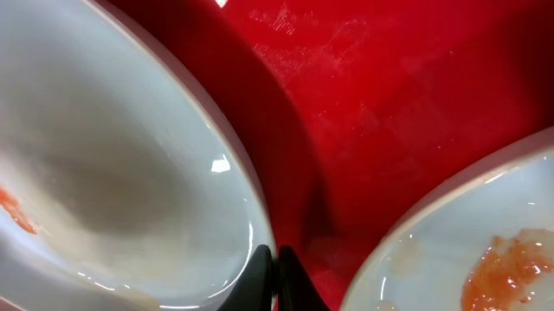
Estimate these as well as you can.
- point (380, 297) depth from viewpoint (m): 0.104
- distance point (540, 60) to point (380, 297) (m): 0.088
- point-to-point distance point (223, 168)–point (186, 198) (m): 0.021
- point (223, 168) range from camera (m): 0.089
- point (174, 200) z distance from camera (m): 0.101
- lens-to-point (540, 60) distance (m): 0.058
